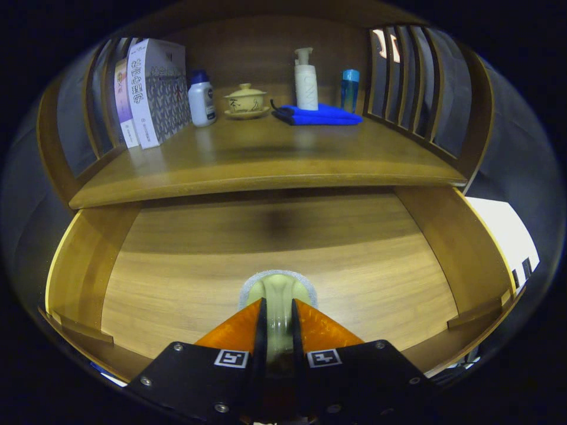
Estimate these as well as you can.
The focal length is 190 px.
Q1. Estimate depth: the white pump bottle @ (305, 79). I need it in millimetres.
A1. 285 millimetres

Q2. depth of the folded blue cloth @ (317, 115)
I need it in millimetres.
A2. 273 millimetres

Q3. What's the depth to the saucer @ (247, 115) (millimetres)?
A3. 303 millimetres

